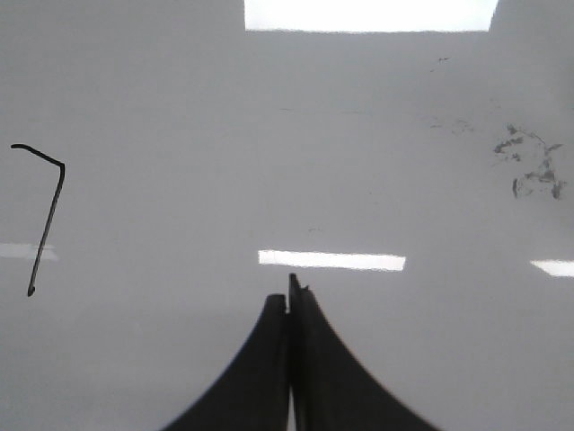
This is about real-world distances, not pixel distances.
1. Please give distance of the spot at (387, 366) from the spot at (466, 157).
17.1 centimetres
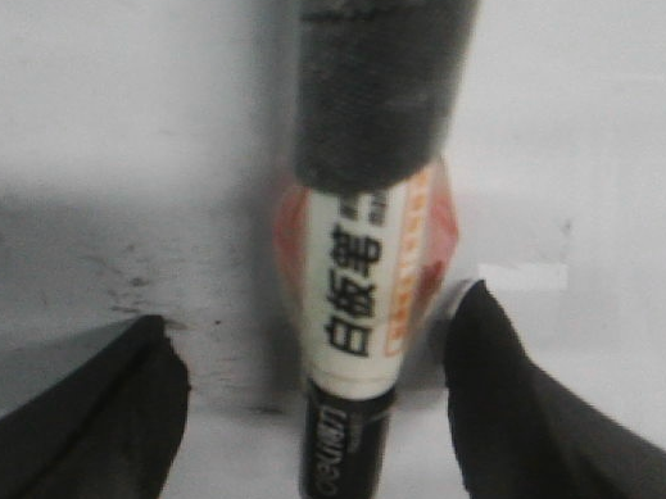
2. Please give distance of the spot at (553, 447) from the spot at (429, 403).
6.0 centimetres
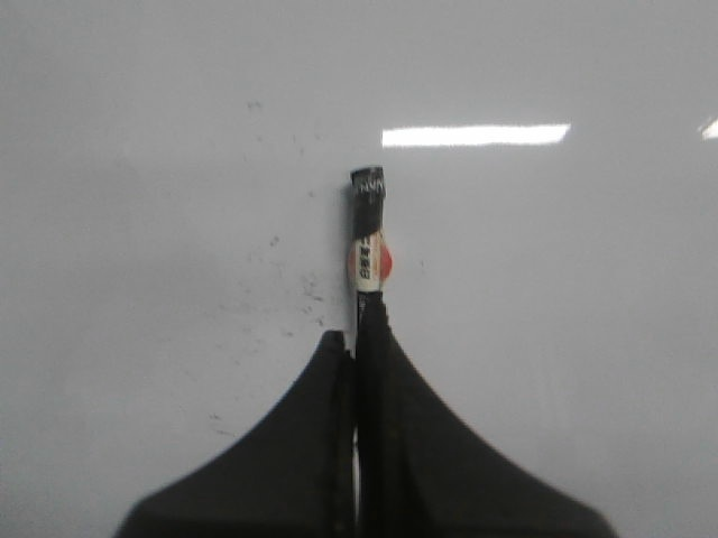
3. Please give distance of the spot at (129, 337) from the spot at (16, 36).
20.5 centimetres
